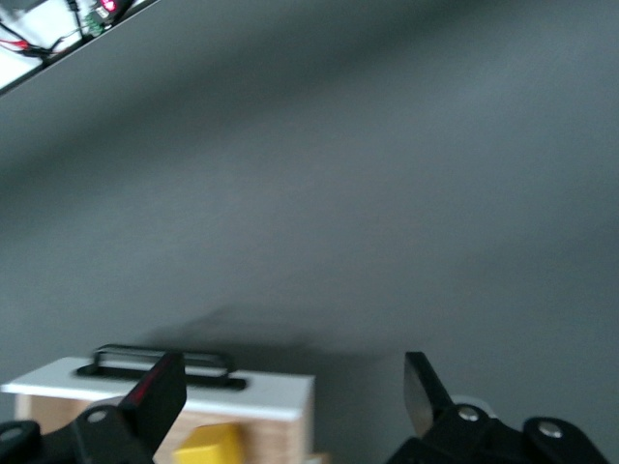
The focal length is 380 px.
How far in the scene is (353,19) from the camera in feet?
1.527

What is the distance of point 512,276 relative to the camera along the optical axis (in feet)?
1.582

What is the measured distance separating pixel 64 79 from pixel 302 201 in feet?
1.221

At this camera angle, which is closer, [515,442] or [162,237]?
[515,442]

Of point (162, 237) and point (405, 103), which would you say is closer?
point (405, 103)

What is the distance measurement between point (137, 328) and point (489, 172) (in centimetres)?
53.3

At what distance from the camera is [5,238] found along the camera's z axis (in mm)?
554

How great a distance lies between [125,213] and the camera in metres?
0.529

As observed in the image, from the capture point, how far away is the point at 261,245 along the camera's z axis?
51.3 centimetres

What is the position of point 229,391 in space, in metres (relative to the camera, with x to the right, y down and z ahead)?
(-0.088, 0.169, 0.398)

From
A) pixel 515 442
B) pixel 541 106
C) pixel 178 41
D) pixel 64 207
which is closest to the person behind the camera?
pixel 515 442

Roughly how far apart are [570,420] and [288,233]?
0.452m

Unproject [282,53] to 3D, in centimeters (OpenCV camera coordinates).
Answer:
(-3.7, -23.2, 47.9)

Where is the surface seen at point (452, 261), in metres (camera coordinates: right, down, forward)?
(0.183, 0.037, 0.488)

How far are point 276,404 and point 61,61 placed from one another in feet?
1.742

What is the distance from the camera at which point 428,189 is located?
48.0cm

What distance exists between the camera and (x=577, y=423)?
1.623 feet

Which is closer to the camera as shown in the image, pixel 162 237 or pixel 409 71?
pixel 409 71

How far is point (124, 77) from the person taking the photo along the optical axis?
0.504 m

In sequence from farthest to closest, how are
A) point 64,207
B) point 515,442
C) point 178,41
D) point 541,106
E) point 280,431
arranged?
point 64,207 > point 178,41 > point 541,106 > point 280,431 > point 515,442

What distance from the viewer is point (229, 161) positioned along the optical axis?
19.84 inches

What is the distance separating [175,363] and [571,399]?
55.6 centimetres

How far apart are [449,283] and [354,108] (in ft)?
0.851
